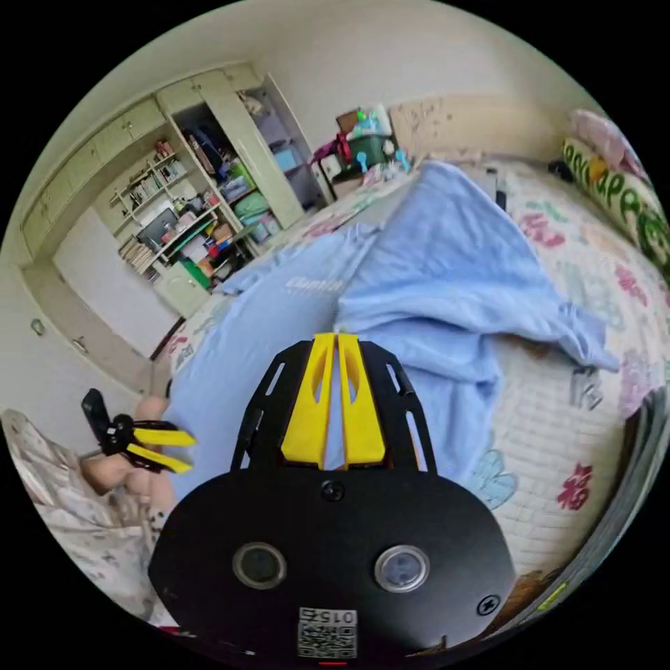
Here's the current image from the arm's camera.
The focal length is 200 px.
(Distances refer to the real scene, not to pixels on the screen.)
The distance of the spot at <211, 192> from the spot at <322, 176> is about 1.85 m.
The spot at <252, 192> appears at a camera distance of 2.69 m.
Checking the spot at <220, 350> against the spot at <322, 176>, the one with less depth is the spot at <220, 350>.
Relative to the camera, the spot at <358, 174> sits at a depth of 2.04 m.
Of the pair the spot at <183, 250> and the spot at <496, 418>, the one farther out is the spot at <183, 250>.
